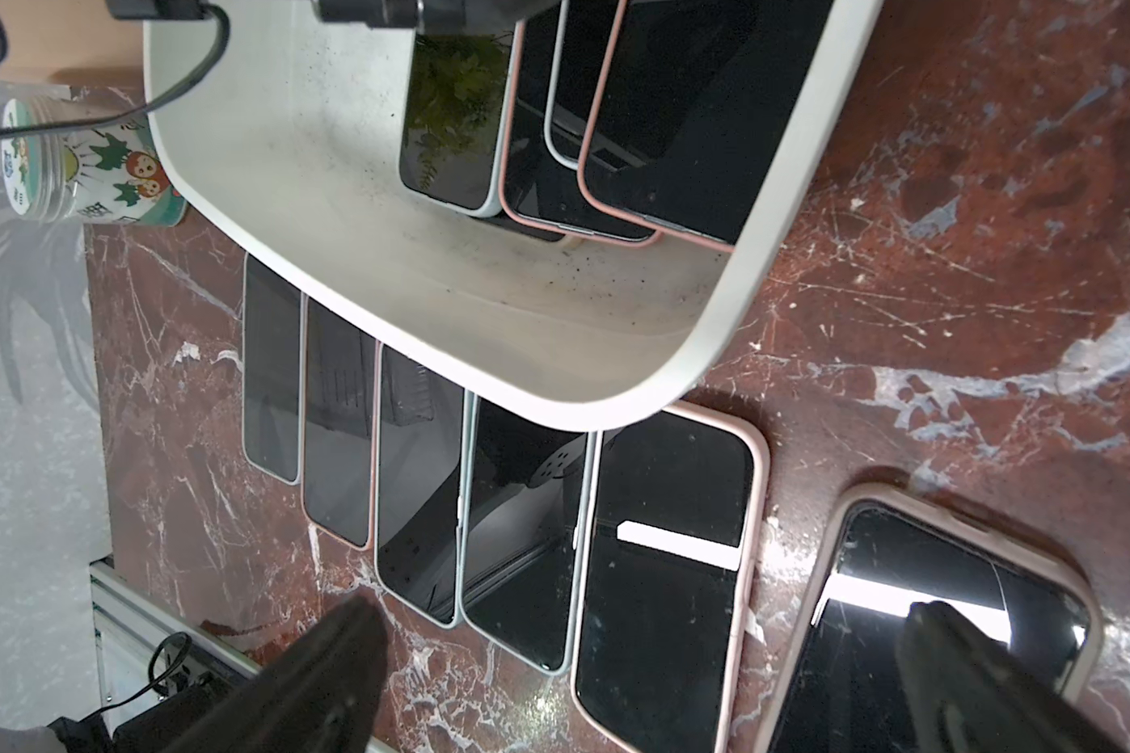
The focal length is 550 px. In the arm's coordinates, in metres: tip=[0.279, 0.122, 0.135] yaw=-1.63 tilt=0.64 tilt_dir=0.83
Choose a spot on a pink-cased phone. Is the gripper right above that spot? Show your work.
Pink-cased phone: pixel (732, 424)
Where the gripper would land: (817, 429)
Offset right in the picture: about -0.030 m
Offset up in the picture: about 0.000 m
Picture right, in the arm's axes = (cos(yaw), sin(yaw)) = (cos(-1.63), sin(-1.63)) = (-0.059, -0.998)
Picture up, in the arm's axes = (-sin(yaw), cos(yaw)) = (0.998, -0.059)
Move = offset right * picture right + offset up * picture up = -0.030 * (-0.059, -0.998) + 0.000 * (0.998, -0.059) = (0.002, 0.030) m
Goal = tip + move = (0.279, 0.122) + (0.002, 0.030) = (0.281, 0.152) m
Distance to move = sqrt(0.002^2 + 0.030^2) = 0.030 m
Lined up (within 0.02 m)? 0.030 >= 0.02, so no
